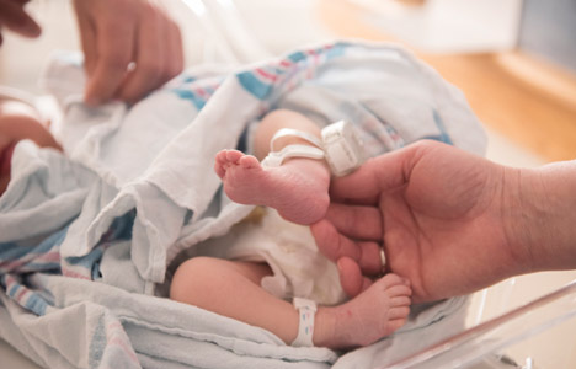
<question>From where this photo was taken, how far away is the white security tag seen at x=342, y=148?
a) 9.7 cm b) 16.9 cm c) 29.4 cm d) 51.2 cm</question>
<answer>d</answer>
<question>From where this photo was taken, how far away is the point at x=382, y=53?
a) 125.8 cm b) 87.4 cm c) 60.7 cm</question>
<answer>c</answer>
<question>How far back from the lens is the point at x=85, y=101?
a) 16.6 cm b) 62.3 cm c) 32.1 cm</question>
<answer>b</answer>
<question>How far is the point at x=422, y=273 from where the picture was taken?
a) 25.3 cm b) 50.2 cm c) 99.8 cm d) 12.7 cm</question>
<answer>b</answer>
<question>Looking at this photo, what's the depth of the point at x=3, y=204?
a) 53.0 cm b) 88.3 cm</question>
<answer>a</answer>
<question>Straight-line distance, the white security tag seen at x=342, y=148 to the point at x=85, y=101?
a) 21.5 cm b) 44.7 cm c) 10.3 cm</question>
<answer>a</answer>
